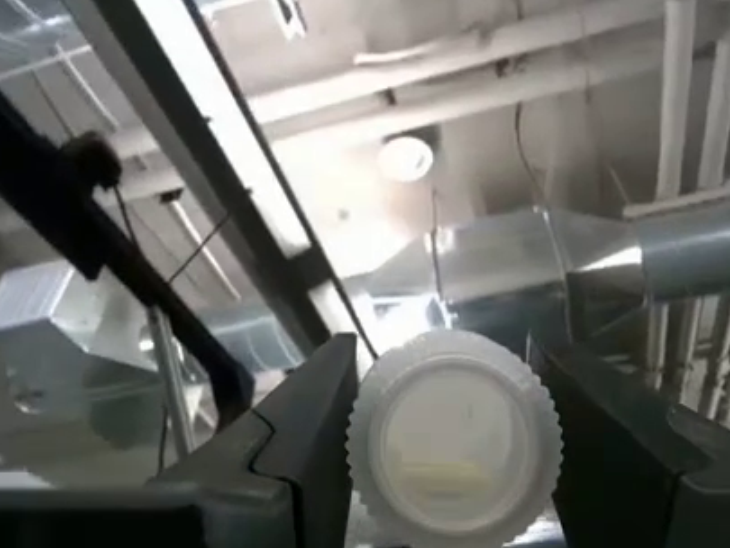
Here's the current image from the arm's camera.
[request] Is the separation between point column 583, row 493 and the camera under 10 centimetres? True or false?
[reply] True
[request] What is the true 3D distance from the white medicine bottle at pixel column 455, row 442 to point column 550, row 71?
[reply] 214.4 centimetres
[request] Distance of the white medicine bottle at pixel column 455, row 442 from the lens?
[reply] 8.2 centimetres
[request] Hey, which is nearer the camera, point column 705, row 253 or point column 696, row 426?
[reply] Point column 696, row 426
